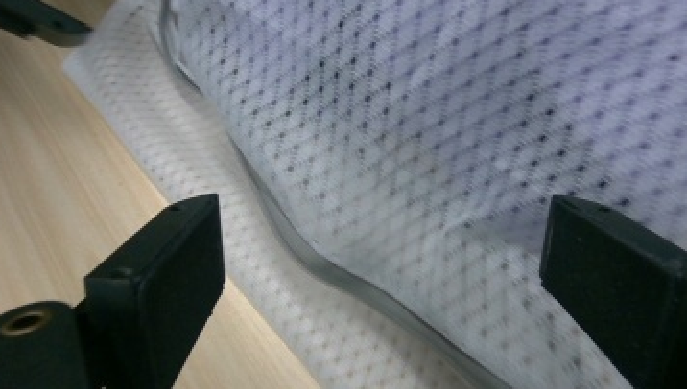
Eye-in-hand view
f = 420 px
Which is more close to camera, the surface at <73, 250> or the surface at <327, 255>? surface at <327, 255>
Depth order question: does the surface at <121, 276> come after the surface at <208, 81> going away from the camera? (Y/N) N
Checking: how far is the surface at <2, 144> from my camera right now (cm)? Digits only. 23.7
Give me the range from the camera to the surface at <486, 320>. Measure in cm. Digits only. 15.2
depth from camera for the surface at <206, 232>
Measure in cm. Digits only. 8.8
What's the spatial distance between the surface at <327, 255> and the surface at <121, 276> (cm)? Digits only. 11.7
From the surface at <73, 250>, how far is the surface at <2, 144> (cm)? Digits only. 8.8
